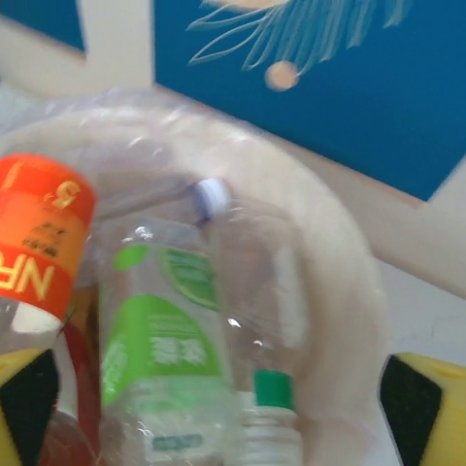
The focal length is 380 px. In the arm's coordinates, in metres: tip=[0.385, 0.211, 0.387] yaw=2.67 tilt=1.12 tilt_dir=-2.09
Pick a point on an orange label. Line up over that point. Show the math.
Orange label: pixel (16, 238)
Going straight down, the gripper lands at: (194, 435)
Gap right in the picture: about -0.088 m
Gap up in the picture: about 0.073 m
Picture right, in the arm's axes = (cos(yaw), sin(yaw)) = (cos(2.67), sin(2.67)) = (-0.891, 0.454)
Picture up, in the arm's axes = (-sin(yaw), cos(yaw)) = (-0.454, -0.891)
Move = gap right * picture right + gap up * picture up = -0.088 * (-0.891, 0.454) + 0.073 * (-0.454, -0.891) = (0.045, -0.105) m
Goal = tip + move = (0.385, 0.211) + (0.045, -0.105) = (0.430, 0.106) m
Length of the move = sqrt(0.045^2 + (-0.105)^2) = 0.114 m
Lined up before the move (within 0.02 m)? 0.114 >= 0.02, so no
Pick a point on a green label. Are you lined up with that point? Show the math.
Green label: pixel (152, 335)
Going straight down, the gripper lands at: (194, 435)
Gap right in the picture: about -0.022 m
Gap up in the picture: about 0.039 m
Picture right, in the arm's axes = (cos(yaw), sin(yaw)) = (cos(2.67), sin(2.67)) = (-0.891, 0.454)
Picture up, in the arm's axes = (-sin(yaw), cos(yaw)) = (-0.454, -0.891)
Move = gap right * picture right + gap up * picture up = -0.022 * (-0.891, 0.454) + 0.039 * (-0.454, -0.891) = (0.002, -0.045) m
Goal = tip + move = (0.385, 0.211) + (0.002, -0.045) = (0.387, 0.166) m
Length of the move = sqrt(0.002^2 + (-0.045)^2) = 0.045 m
Lined up (within 0.02 m)? 0.045 >= 0.02, so no
